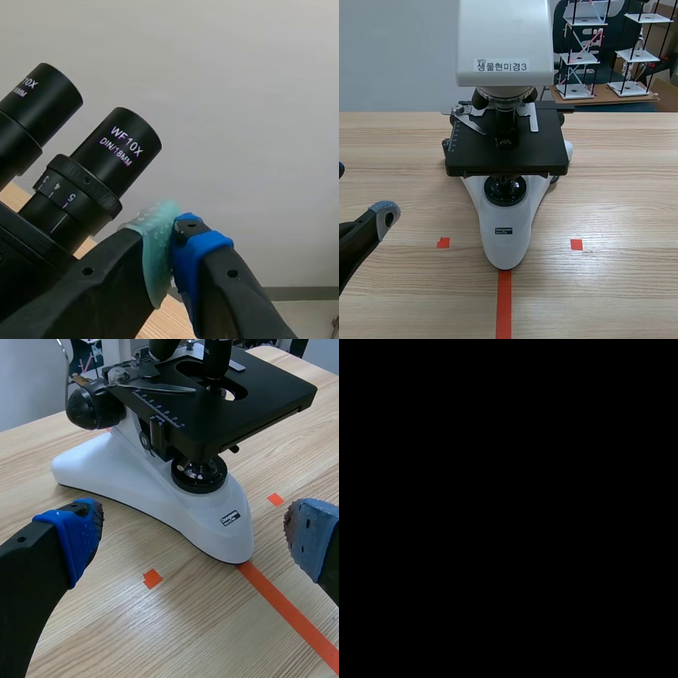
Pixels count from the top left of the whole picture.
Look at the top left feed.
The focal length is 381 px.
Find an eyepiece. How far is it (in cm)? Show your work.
Location: (121, 144)
Edges: (61, 155), (121, 194)
Size in pixels = √((121 - 61)² + (194 - 155)²) = 72 px
Actual size ≈ 2.9 cm
Distance = focal length · actual size / size in pixels = 381 · 2.9 / 72 = 15.3 cm
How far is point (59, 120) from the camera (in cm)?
19.0
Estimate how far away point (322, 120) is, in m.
1.057
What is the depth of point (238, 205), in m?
1.235
